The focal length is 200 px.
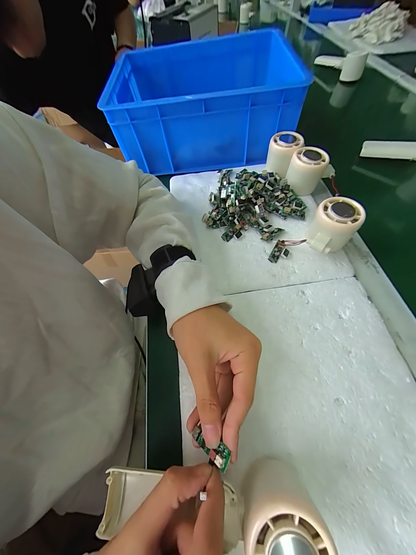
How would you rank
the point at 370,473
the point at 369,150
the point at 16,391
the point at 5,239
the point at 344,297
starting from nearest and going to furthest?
the point at 5,239
the point at 370,473
the point at 16,391
the point at 344,297
the point at 369,150

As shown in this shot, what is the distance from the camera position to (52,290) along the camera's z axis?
19.6cm

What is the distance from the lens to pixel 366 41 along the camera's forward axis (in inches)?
29.98

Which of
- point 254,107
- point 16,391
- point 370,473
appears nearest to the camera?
point 370,473

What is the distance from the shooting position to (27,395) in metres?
0.212

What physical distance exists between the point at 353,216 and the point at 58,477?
0.473 meters

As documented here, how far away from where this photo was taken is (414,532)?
16.3 cm

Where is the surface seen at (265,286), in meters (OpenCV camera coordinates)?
(0.080, 0.012, 0.277)

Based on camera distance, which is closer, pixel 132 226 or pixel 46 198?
pixel 46 198

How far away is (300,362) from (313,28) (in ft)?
4.594

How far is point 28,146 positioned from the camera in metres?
0.167

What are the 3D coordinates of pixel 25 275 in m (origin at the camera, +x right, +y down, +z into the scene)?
(-0.160, -0.002, 0.177)

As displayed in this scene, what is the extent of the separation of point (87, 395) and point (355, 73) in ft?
3.362

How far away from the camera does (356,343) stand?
9.17 inches

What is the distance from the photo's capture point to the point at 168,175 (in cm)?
41.5

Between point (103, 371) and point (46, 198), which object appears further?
point (103, 371)

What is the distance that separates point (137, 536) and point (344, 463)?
0.179 meters

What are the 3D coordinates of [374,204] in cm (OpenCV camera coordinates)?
(67.2, -29.4, 81.7)

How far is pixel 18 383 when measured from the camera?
202 mm

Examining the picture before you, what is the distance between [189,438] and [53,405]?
0.541ft

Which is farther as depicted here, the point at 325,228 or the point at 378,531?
the point at 325,228

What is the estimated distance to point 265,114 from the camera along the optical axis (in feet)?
1.153

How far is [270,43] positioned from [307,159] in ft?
1.019
